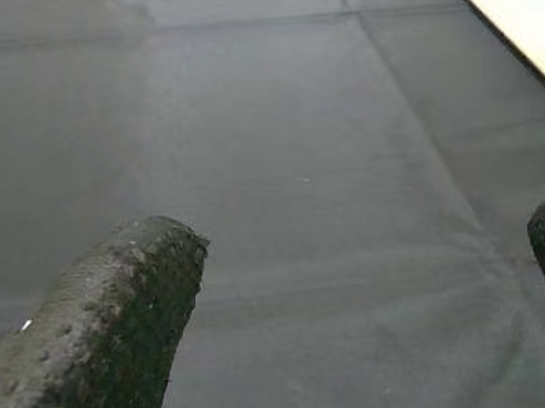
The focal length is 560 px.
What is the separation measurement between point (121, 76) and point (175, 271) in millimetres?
287

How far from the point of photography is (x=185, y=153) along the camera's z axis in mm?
293

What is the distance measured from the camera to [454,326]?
208 mm

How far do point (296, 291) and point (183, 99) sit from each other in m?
0.15

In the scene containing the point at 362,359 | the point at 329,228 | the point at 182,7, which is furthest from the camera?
the point at 182,7

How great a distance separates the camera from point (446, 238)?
0.24m

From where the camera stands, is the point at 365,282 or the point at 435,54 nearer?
the point at 365,282

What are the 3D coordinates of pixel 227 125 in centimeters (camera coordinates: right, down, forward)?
(-2.4, -4.3, 30.9)

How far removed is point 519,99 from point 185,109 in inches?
7.63

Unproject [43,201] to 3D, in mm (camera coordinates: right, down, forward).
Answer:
(-106, -2, 272)

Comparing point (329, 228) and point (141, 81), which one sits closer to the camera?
point (329, 228)

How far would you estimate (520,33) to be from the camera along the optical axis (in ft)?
1.11

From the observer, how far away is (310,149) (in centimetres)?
29.0

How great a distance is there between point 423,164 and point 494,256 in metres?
0.07

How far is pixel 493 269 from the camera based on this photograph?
0.23 m

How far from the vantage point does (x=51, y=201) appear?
0.27 meters

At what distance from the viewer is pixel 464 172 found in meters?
0.27

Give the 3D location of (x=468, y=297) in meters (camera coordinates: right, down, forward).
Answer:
(0.078, 0.037, 0.217)

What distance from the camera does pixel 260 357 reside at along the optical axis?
20.4 cm

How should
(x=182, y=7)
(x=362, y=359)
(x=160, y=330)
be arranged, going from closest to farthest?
(x=160, y=330), (x=362, y=359), (x=182, y=7)

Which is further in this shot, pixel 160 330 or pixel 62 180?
pixel 62 180

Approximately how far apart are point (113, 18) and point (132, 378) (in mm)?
387

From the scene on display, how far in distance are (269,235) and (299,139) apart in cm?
7.1
